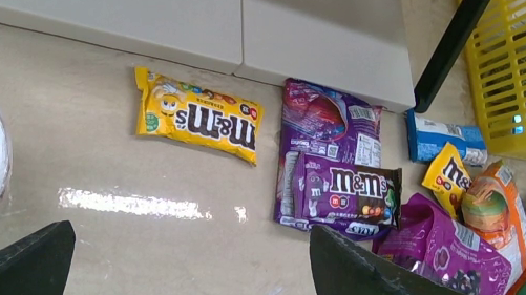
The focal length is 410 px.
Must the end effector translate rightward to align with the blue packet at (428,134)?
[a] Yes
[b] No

[a] Yes

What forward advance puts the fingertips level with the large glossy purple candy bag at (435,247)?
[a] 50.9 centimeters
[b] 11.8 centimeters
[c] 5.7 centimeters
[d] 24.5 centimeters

[b] 11.8 centimeters

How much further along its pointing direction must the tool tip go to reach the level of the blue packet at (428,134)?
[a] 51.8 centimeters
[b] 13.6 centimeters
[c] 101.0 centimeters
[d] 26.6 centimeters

[d] 26.6 centimeters

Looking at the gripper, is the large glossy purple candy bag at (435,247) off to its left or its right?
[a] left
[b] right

[b] right

